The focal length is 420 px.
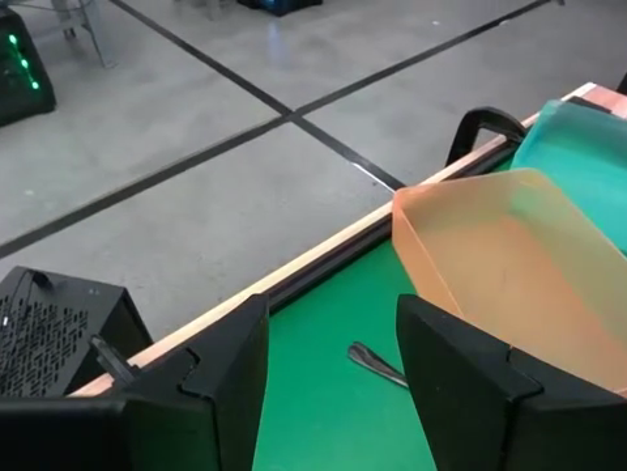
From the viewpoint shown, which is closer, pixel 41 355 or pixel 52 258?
pixel 41 355

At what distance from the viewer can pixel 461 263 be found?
487mm

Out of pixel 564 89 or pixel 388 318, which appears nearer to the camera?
pixel 388 318

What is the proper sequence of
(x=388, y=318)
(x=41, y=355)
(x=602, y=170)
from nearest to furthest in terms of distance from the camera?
1. (x=388, y=318)
2. (x=602, y=170)
3. (x=41, y=355)

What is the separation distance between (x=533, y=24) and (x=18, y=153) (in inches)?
133.96

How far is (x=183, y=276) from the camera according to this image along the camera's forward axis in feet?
4.944

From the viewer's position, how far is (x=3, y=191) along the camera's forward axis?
5.882 feet

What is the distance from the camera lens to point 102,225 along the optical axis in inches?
65.74

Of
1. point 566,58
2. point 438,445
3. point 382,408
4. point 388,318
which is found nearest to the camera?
point 438,445

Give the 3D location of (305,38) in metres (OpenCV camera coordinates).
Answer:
(-0.060, -1.328, 2.863)

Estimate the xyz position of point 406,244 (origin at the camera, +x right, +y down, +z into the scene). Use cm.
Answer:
(9.9, 0.9, 45.4)

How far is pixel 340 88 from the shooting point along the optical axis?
7.977ft

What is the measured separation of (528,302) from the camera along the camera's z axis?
1.488 feet

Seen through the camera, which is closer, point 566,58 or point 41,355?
point 41,355

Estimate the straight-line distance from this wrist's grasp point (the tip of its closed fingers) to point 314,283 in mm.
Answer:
344

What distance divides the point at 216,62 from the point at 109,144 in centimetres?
95.9

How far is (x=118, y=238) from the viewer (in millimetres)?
1623

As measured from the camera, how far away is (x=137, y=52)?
2.681m

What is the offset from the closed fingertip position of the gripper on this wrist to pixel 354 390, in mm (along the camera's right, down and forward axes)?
(32, 120, 273)

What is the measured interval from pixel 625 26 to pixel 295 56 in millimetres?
2389

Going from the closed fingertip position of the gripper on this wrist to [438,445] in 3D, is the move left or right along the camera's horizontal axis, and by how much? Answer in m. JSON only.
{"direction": "right", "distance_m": 0.019}

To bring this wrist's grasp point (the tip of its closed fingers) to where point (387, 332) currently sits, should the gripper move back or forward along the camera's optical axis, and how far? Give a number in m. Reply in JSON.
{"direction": "forward", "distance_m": 0.314}

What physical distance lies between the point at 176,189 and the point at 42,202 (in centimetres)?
57.3

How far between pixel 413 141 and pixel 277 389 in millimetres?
1901

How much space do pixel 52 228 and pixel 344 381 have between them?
5.501 feet

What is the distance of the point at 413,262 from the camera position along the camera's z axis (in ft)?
1.475

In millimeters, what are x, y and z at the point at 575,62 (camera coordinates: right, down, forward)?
(1656, -1095, 2741)
